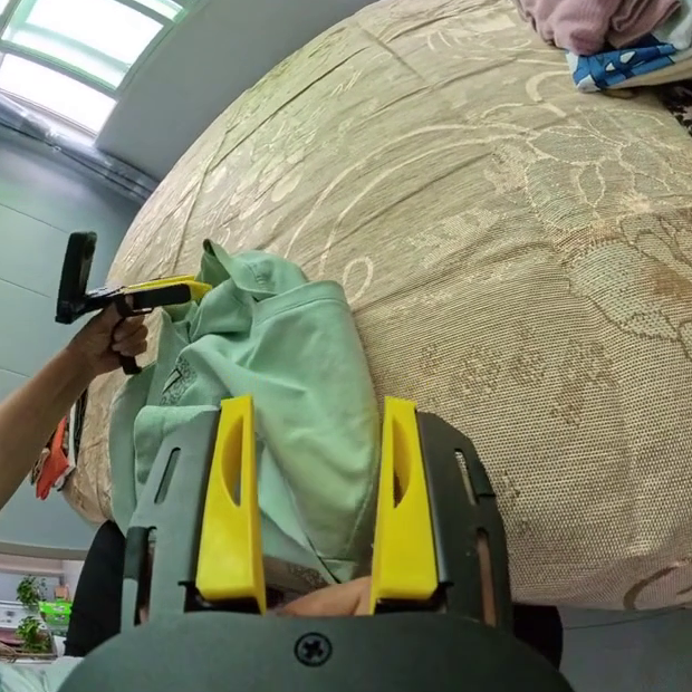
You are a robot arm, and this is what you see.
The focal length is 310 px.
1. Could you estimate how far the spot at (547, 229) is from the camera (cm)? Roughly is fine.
17cm
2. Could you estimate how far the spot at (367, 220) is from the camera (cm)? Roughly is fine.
27cm
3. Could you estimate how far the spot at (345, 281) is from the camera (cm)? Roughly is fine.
25cm
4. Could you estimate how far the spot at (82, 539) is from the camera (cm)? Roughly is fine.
115cm
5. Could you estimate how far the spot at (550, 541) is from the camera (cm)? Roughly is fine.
10cm
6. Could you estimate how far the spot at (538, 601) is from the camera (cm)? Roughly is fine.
10cm
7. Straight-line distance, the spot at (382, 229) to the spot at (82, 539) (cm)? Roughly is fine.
216cm
